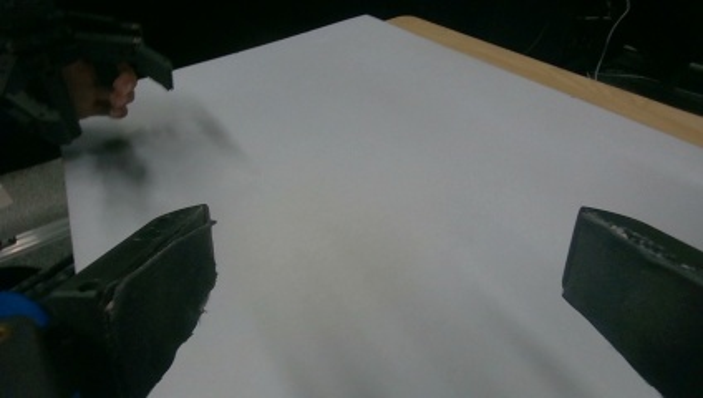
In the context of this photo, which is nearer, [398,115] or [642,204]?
[642,204]

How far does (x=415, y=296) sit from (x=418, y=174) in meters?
0.124

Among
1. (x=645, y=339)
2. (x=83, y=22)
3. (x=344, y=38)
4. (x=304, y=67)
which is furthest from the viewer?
(x=344, y=38)

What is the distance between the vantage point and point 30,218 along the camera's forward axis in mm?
1282

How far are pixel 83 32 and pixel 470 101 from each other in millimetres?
379

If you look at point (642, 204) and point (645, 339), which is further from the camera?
point (642, 204)

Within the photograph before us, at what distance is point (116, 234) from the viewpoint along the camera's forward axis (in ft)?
0.968

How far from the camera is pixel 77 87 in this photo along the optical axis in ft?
1.086

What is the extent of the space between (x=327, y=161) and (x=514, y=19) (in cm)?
134.3

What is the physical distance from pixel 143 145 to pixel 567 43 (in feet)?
5.855

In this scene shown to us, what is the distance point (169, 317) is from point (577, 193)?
32.1 centimetres

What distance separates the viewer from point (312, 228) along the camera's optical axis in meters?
0.288

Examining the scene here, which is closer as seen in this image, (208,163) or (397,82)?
(208,163)

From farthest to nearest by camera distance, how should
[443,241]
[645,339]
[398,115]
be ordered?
[398,115] → [443,241] → [645,339]

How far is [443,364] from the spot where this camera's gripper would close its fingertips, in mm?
137

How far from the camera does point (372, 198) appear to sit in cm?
30.9

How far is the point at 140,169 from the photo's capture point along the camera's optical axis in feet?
1.167

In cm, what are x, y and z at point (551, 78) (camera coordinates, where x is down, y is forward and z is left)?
(-15.9, 47.4, -26.5)

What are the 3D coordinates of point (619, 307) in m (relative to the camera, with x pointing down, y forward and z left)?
(0.022, 0.072, -0.054)

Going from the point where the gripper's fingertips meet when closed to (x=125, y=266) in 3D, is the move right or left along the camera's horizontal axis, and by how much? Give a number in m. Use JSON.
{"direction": "left", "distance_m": 0.048}

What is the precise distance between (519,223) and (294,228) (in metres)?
0.177

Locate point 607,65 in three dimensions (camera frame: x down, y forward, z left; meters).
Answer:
(-0.648, 1.739, -1.249)

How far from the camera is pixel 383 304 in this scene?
9.30 inches

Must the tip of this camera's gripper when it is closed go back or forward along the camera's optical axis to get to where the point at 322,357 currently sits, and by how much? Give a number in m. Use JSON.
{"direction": "forward", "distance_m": 0.101}

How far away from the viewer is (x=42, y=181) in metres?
1.427

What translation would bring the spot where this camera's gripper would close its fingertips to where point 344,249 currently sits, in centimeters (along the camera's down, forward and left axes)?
(3.2, 15.8, 1.4)

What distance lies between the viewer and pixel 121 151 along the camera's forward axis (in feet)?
1.251
